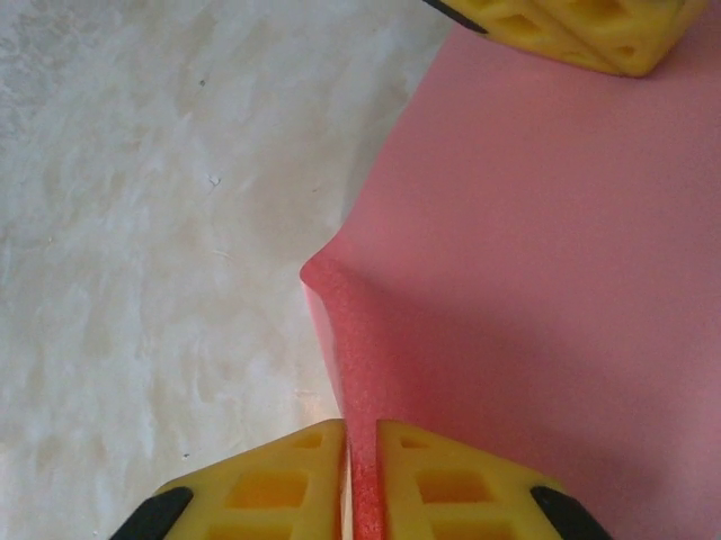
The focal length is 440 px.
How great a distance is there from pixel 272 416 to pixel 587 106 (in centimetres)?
11.0

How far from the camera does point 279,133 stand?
15.5 centimetres

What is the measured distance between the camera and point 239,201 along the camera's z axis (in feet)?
0.503

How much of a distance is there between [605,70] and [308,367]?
0.101m

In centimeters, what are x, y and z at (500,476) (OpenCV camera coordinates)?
(2.1, 3.0, 6.6)

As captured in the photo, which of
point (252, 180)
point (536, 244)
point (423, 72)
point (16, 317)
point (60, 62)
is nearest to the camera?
point (536, 244)

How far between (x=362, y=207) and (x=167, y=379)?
84 millimetres

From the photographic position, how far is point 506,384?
9.2cm

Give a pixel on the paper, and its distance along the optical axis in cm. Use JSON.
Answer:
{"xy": [541, 248], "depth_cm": 9.8}

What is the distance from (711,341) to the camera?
0.078 m

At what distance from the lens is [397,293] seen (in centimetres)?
11.1

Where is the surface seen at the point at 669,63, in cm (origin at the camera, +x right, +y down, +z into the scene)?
(6.8, -4.7, 9.7)

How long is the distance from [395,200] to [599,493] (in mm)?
80

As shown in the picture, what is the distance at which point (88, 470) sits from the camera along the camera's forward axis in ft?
0.479

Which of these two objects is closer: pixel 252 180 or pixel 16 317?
pixel 252 180

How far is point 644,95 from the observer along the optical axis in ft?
0.319

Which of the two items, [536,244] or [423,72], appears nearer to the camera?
[536,244]

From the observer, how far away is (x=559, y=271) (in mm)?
94
